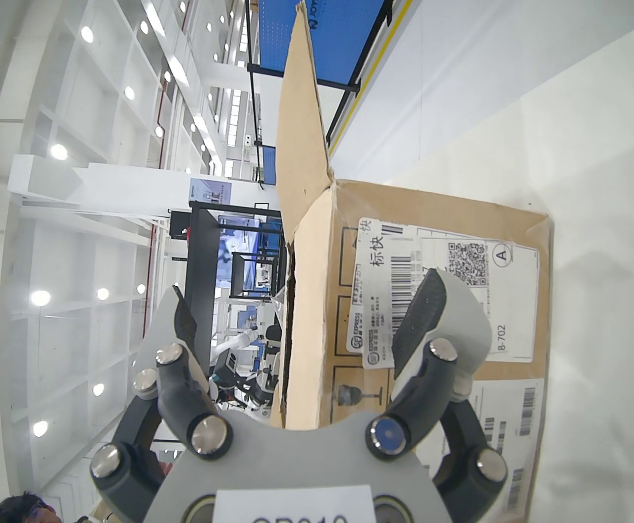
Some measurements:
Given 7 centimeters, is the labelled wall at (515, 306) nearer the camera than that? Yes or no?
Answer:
no
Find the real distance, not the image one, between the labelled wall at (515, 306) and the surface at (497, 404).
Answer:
6.9 centimeters
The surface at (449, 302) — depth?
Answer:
8.4 centimeters
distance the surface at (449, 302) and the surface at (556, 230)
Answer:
14.4 centimeters
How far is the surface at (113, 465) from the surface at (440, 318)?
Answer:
10.6 centimeters
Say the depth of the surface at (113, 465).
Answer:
6.1 centimeters
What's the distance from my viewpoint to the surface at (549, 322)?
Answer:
16.0 centimeters
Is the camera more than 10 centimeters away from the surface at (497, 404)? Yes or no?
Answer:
yes
